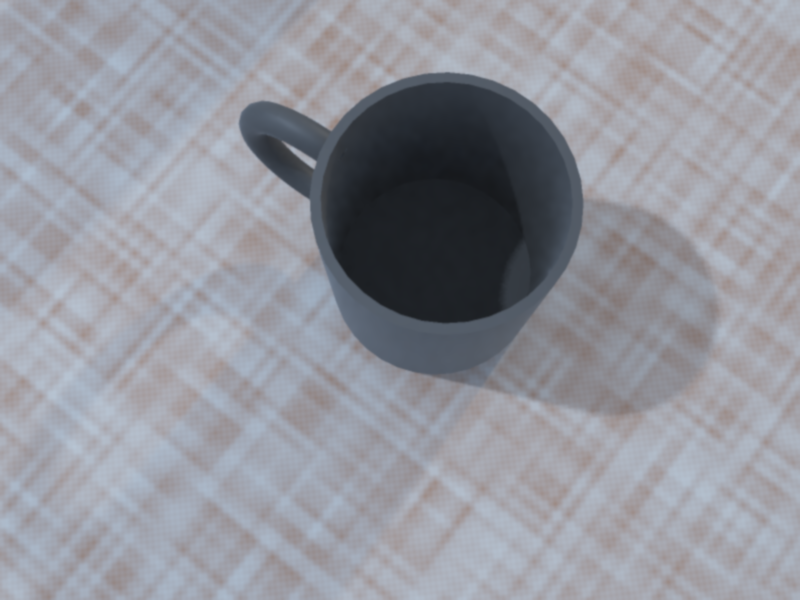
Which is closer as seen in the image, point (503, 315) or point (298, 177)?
point (503, 315)

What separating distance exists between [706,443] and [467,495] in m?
0.086

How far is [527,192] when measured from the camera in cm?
30.2

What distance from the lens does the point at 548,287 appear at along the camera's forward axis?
9.68 inches

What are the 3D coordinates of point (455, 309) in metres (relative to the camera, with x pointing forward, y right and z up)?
(0.328, 0.020, -0.003)

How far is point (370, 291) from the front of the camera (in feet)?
1.082

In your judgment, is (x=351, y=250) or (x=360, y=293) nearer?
(x=360, y=293)

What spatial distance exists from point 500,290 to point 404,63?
0.096 meters

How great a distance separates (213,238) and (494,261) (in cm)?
10.3

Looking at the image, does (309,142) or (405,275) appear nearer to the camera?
(309,142)

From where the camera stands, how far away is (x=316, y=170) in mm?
253

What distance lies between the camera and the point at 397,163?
0.314m

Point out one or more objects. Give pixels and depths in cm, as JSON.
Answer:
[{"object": "mug", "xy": [432, 212], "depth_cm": 33.6}]

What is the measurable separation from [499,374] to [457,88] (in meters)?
0.111

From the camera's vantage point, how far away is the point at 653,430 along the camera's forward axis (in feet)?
1.063

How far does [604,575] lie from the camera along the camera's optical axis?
31.4 cm

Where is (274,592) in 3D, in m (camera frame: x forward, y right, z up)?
(0.313, -0.043, -0.099)

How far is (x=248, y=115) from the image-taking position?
27.6 centimetres
